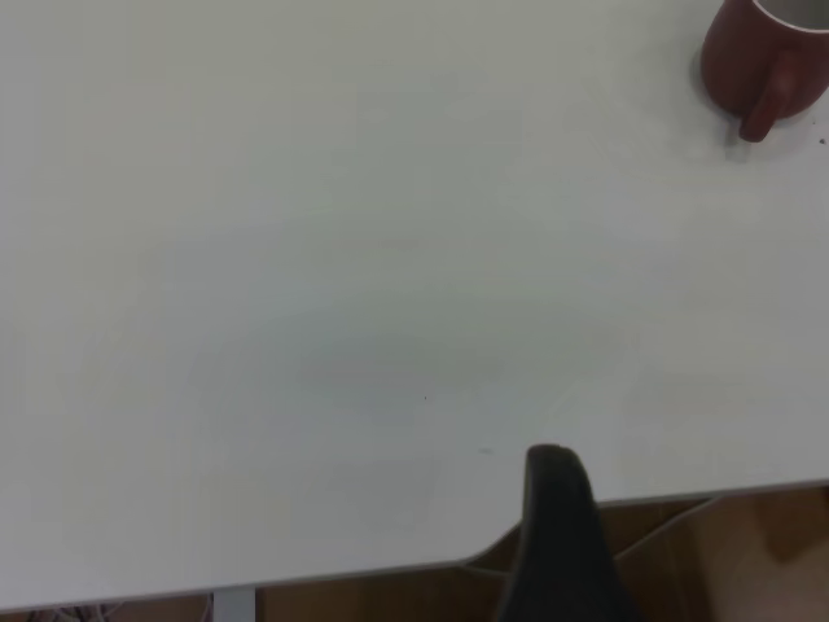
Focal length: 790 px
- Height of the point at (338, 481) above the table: 0.00m.
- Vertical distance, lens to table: 0.46m.
